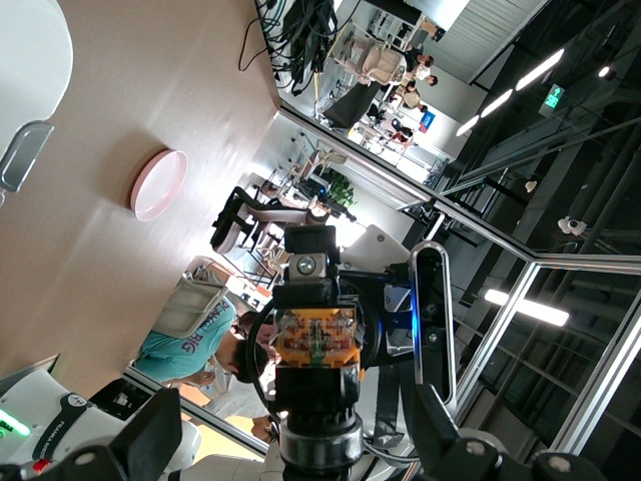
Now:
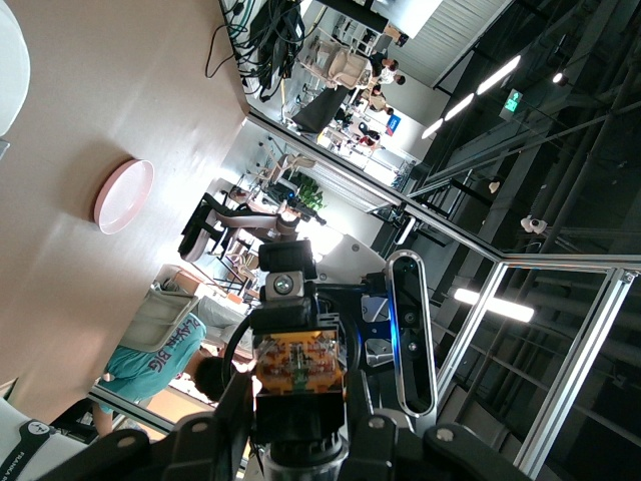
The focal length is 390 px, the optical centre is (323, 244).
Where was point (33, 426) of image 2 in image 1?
[72, 398]
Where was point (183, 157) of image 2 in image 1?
[216, 149]
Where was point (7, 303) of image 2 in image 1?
[51, 282]
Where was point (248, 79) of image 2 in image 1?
[281, 73]
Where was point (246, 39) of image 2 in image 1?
[279, 33]
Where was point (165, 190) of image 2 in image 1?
[198, 181]
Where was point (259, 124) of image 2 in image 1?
[291, 119]
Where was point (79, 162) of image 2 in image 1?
[118, 151]
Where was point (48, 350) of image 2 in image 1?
[86, 329]
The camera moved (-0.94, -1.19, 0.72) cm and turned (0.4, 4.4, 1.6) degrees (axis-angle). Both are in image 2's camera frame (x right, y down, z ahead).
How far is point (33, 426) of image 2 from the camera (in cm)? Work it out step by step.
In image 1: (72, 398)
Lens distortion: small
Corrected for the turn = (72, 398) rotated by (-0.4, -4.4, -1.6) degrees = (31, 418)
Shift in y = 418 - 426 = -8 px, too small to triangulate
Depth by eye ~ 76.0 cm
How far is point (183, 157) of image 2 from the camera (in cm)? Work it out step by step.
In image 1: (216, 149)
Lens distortion: small
Corrected for the turn = (216, 149) rotated by (-0.4, -4.4, -1.6) degrees = (181, 153)
Shift in y = 153 - 157 = -4 px, too small to triangulate
Depth by eye ~ 113.5 cm
